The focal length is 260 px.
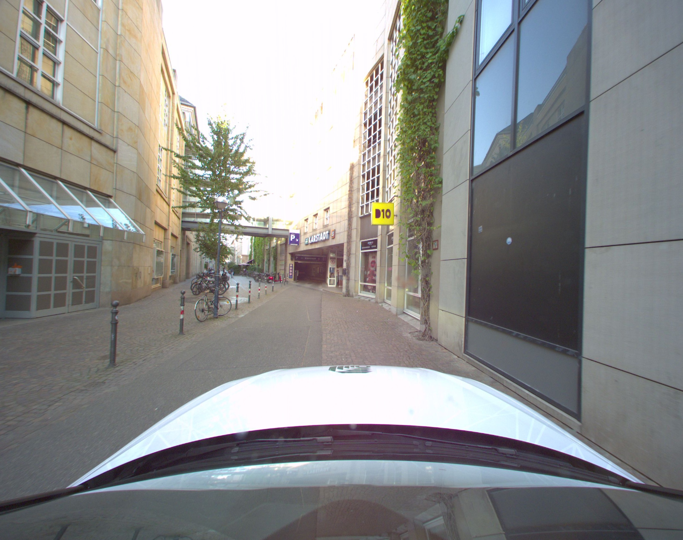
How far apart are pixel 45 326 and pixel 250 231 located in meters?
19.1

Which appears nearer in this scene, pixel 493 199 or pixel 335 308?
pixel 493 199

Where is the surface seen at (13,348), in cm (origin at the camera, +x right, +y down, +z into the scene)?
(-626, 148, 481)

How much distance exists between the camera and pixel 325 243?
1881 cm

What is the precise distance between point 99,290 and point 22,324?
2.81 meters

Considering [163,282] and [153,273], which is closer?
[153,273]

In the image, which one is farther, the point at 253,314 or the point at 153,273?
the point at 153,273

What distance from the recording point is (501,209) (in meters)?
3.63

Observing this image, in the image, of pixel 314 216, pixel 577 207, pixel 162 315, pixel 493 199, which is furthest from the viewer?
pixel 314 216

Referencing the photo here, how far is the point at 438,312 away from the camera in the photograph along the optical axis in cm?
536

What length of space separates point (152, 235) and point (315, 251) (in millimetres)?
13252

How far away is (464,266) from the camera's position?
4503 mm

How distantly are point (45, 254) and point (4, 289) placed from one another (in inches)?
49.3

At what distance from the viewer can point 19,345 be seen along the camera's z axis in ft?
16.3

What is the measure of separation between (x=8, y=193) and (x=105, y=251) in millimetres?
3868

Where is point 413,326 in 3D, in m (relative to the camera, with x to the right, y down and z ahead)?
(1.91, 1.63, 7.30)

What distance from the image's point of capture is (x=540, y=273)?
9.57 ft

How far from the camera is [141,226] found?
36.0 feet

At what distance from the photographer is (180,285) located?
2004cm

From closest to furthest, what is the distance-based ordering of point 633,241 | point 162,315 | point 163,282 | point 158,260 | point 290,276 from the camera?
point 633,241
point 162,315
point 158,260
point 163,282
point 290,276

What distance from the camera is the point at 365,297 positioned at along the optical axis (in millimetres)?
14026

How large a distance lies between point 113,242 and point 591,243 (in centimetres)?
1243

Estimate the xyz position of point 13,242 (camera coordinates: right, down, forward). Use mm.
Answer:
(-8955, -692, 6878)
